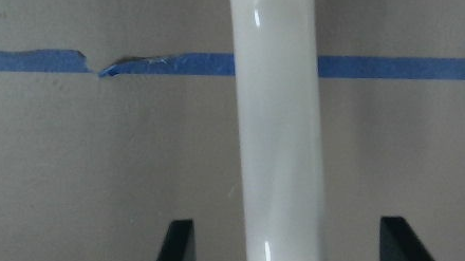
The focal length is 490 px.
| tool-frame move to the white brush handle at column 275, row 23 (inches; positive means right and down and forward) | (-0.2, -2.8, -0.7) |
